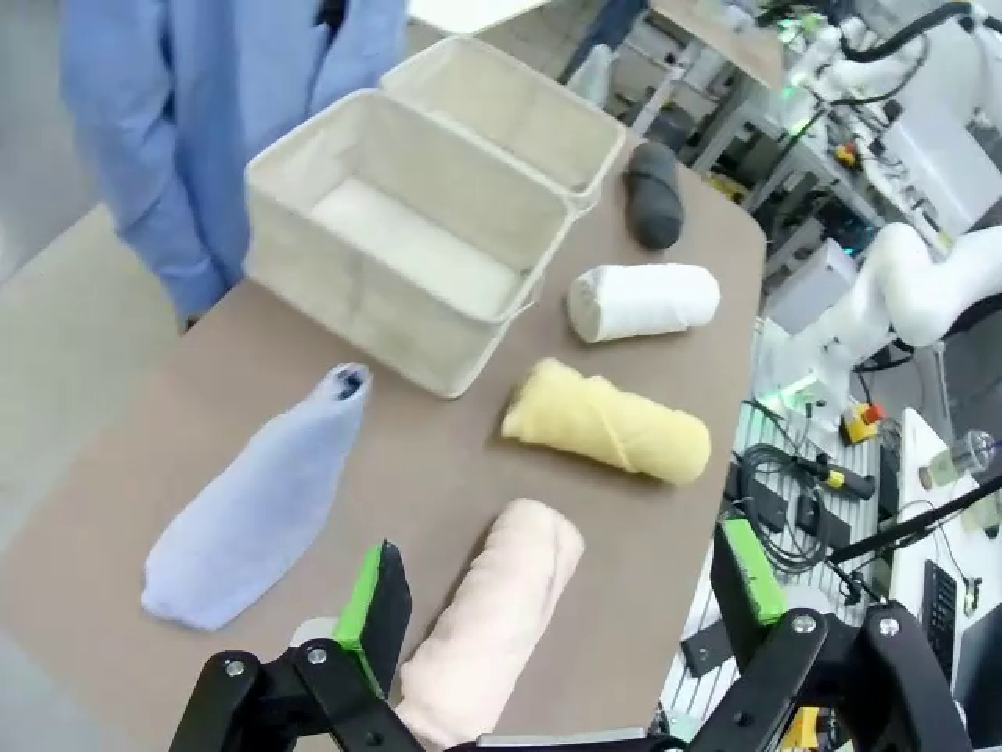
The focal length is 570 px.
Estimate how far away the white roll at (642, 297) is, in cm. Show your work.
Physical span: about 8.6 cm
Edges: (639, 265), (647, 334)
Span in pixels = sqrt((647 - 639)^2 + (334 - 265)^2) = 69 px
Depth = focal length * physical span / span in pixels = 570 * 8.6 / 69 = 71.0 cm
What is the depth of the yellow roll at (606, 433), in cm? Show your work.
Physical span: about 7.3 cm
Edges: (599, 460), (620, 391)
Span in pixels = sqrt((620 - 599)^2 + (460 - 391)^2) = 72 px
Depth = focal length * physical span / span in pixels = 570 * 7.3 / 72 = 57.8 cm
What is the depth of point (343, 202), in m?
0.648
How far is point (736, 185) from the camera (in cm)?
241.3
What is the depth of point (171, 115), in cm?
51.6
